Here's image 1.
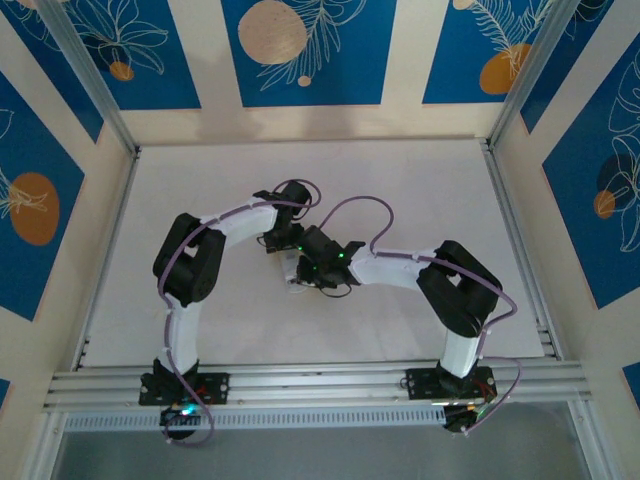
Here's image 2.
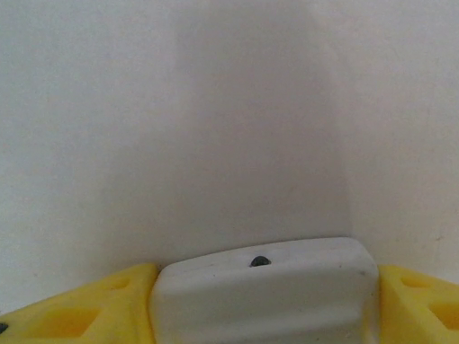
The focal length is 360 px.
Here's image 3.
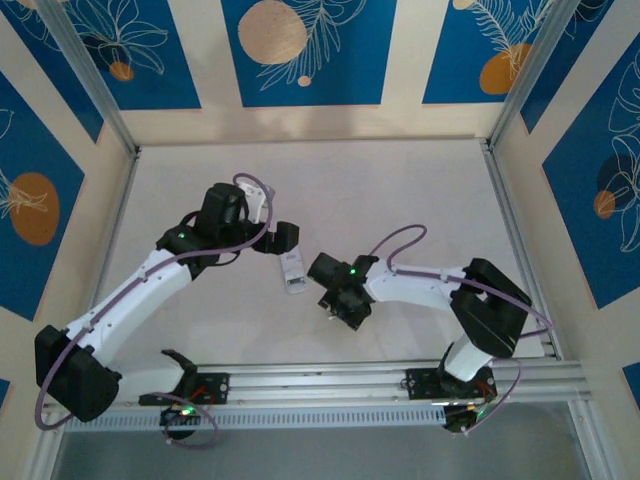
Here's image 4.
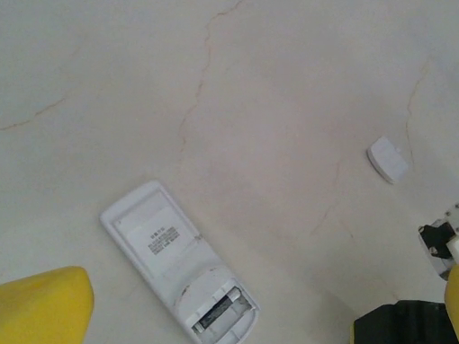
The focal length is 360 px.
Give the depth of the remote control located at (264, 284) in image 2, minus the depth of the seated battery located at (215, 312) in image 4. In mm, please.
-193 mm
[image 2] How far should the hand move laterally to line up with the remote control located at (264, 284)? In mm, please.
Left 1 mm
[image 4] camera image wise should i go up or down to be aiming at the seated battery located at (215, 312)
Down
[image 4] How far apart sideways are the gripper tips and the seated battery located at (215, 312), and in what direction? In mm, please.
Left 39 mm
